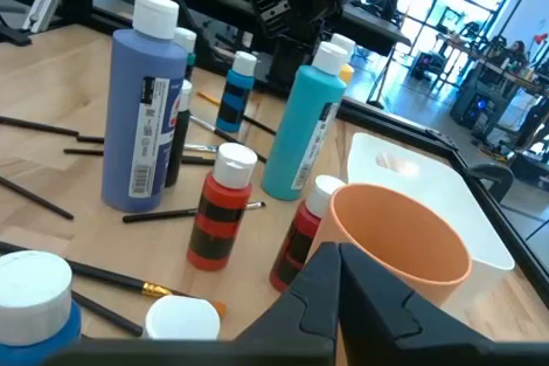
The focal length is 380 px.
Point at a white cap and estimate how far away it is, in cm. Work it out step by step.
Location: (22, 292)
Edge pixels: (23, 251), (23, 345)
Size in the image = 345 - 251 = 94 px
Real size ~ 3.3 cm
Distance = focal length * real size / size in the image = 380 * 3.3 / 94 = 13.3 cm
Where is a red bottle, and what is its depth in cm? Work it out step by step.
Location: (228, 188)
Edge pixels: (200, 200), (242, 214)
Size in the image = sqrt((242 - 200)**2 + (214 - 200)**2) = 44 px
Real size ~ 3.1 cm
Distance = focal length * real size / size in the image = 380 * 3.1 / 44 = 26.8 cm
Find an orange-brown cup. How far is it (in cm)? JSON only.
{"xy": [375, 220], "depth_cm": 21.7}
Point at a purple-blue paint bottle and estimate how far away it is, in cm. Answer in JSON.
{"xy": [150, 59], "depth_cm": 25.1}
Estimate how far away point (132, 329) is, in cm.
23.4
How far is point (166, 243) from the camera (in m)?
0.306
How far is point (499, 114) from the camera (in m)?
4.399
